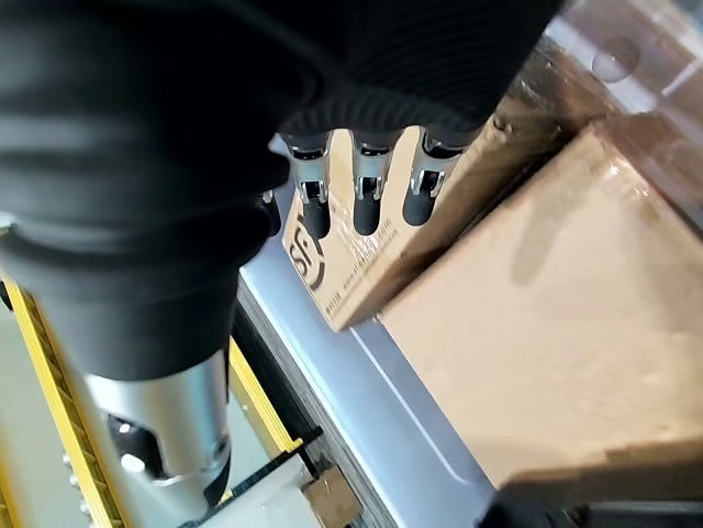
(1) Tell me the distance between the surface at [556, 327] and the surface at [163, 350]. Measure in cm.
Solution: About 24.7 cm
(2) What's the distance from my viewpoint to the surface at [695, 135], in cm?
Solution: About 19.5 cm
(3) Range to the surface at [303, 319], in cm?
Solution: About 40.2 cm
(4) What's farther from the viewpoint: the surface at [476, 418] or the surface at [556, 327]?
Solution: The surface at [476, 418]
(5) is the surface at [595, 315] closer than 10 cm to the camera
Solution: No
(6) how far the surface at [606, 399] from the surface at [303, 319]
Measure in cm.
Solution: About 27.8 cm
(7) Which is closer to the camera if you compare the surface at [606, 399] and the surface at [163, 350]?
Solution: The surface at [163, 350]
